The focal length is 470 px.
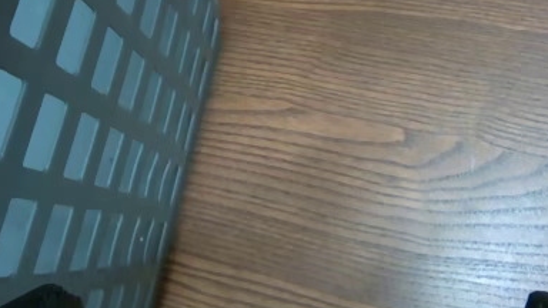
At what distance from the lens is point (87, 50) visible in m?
0.19

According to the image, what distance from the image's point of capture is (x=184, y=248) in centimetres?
33.8

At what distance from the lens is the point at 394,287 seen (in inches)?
11.93

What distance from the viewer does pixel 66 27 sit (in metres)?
0.17

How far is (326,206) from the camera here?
32.3 cm

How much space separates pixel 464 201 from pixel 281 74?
0.522 feet

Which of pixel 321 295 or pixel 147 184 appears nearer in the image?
pixel 147 184

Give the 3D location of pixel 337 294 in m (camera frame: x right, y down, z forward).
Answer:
(0.043, 0.094, 0.310)

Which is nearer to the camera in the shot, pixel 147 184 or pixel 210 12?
pixel 147 184

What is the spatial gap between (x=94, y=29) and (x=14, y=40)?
4.7 centimetres

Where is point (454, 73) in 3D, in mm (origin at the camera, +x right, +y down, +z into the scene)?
(129, -57, 324)

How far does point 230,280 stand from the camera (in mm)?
327

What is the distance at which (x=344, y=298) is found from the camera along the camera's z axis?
12.13 inches

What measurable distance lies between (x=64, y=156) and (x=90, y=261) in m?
0.06

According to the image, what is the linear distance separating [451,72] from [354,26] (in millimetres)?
79

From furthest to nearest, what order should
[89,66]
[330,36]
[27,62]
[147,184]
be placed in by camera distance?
[330,36], [147,184], [89,66], [27,62]

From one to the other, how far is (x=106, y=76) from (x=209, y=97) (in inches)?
6.02

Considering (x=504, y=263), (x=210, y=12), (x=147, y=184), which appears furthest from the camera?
(x=210, y=12)

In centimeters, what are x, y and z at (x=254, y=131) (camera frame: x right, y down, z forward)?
(-1.4, -1.6, 34.6)

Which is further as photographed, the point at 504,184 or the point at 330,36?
the point at 330,36

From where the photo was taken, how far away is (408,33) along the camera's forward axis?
338mm

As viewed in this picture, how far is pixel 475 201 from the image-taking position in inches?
11.94
